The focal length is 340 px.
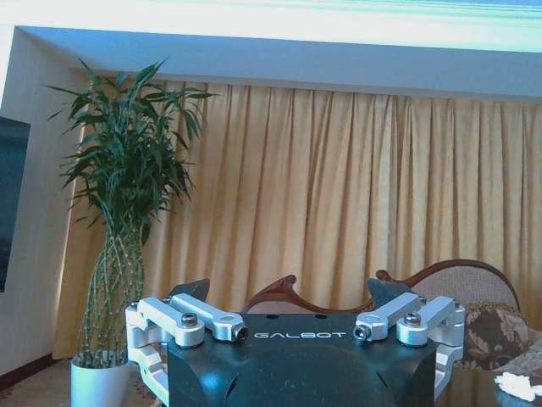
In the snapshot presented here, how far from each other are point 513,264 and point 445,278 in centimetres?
97.5

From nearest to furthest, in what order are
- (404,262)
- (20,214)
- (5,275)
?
(5,275)
(20,214)
(404,262)

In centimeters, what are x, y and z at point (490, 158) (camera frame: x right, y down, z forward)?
(174.3, -39.8, 264.1)

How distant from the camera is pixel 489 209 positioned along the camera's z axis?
2.593 meters

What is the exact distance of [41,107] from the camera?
7.584 feet

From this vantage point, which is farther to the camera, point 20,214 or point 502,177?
point 502,177

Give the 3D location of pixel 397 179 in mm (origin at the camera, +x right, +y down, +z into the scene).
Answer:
(1001, -230, 2661)

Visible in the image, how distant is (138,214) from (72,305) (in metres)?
1.260

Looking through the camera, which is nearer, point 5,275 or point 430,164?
point 5,275

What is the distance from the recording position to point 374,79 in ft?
7.783

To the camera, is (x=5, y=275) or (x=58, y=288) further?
(x=58, y=288)

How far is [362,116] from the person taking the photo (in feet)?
8.907

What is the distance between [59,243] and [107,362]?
1.193 meters

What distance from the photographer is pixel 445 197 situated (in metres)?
2.630

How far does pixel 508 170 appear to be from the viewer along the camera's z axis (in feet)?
8.624

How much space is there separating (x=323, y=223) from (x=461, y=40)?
1.480 meters

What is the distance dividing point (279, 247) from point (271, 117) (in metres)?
1.059

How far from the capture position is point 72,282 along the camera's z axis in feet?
8.691

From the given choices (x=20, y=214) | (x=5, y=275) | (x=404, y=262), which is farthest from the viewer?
(x=404, y=262)

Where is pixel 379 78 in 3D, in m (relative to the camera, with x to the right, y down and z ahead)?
(0.760, -0.917, 2.350)

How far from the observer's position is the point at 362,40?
6.298 feet

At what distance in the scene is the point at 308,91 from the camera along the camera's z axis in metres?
2.745

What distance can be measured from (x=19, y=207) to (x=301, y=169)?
1994 millimetres
